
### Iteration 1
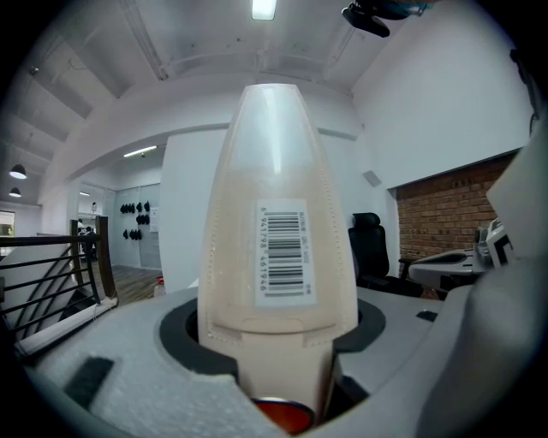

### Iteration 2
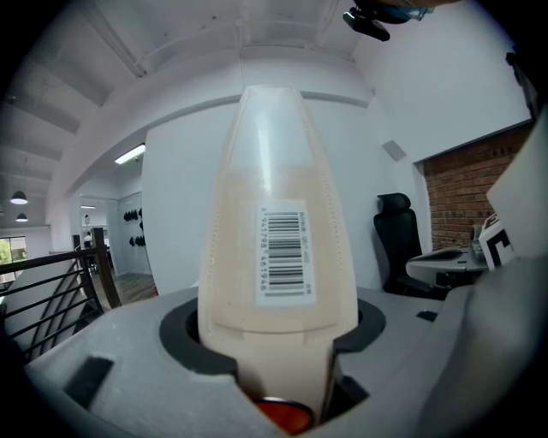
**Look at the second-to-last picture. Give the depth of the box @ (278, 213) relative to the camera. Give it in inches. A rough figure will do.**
3

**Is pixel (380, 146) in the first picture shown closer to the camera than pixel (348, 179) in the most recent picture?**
no

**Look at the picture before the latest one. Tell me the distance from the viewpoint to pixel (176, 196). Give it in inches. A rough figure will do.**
42

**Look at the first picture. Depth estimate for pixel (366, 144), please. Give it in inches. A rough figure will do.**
52

